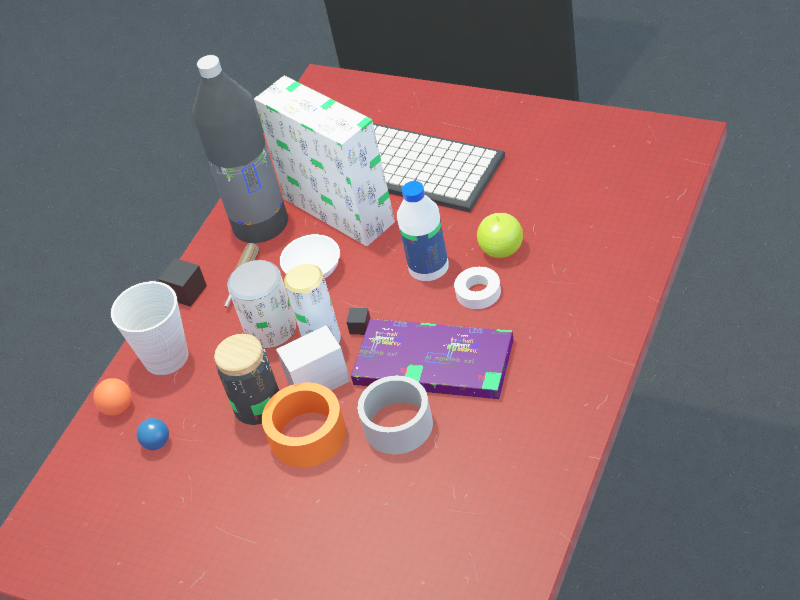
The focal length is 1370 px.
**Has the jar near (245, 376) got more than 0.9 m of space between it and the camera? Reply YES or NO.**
YES

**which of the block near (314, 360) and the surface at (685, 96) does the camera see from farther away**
the surface at (685, 96)

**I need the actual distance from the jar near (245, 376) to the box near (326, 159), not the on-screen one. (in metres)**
approx. 0.36 m

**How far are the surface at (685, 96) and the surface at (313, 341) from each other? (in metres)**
approx. 1.93 m

